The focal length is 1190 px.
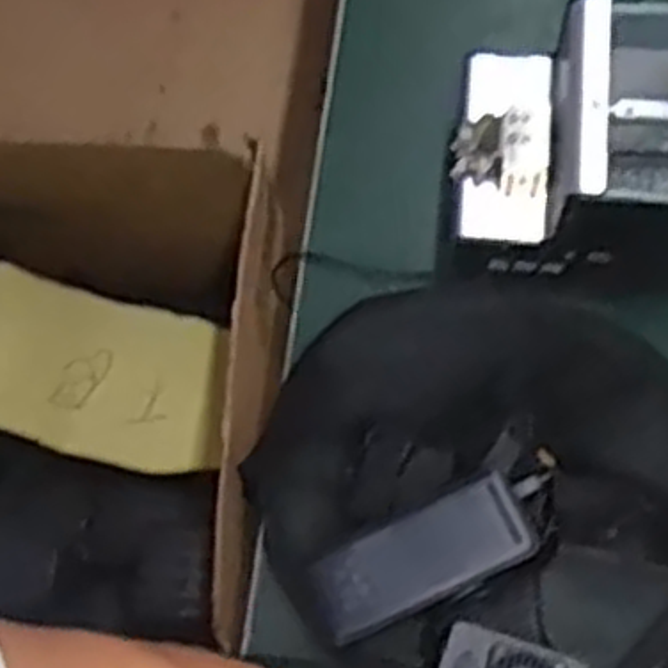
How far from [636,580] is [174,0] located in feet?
4.353

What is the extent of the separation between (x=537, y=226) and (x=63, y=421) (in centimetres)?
56.5

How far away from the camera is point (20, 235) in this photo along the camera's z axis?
1.108m

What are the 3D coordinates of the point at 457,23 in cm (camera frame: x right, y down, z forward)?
(10.8, -27.2, 104.7)

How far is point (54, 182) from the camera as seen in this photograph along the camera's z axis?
1012 millimetres

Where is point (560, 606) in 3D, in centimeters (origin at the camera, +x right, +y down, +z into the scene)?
(13.2, 15.9, 70.4)

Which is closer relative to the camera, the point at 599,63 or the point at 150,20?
the point at 599,63

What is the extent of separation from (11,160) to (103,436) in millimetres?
275

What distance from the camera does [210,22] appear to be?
179.2 centimetres

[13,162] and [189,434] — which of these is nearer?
[13,162]

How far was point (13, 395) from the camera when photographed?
109.7 cm

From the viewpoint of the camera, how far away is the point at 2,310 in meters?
1.114

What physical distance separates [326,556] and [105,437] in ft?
1.582

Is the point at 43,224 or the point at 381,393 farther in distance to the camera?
the point at 43,224

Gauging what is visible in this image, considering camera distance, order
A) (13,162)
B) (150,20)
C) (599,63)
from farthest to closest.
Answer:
1. (150,20)
2. (13,162)
3. (599,63)

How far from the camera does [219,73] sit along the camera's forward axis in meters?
1.835

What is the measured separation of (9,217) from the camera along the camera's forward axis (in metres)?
1.088

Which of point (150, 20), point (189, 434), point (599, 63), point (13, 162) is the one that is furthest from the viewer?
point (150, 20)

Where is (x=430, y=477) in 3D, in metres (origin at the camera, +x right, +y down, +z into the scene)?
(0.058, 0.086, 0.721)

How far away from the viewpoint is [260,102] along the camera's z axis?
184.2cm

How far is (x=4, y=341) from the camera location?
3.619 ft

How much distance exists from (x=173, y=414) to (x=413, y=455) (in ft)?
1.497

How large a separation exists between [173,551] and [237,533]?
0.450 feet
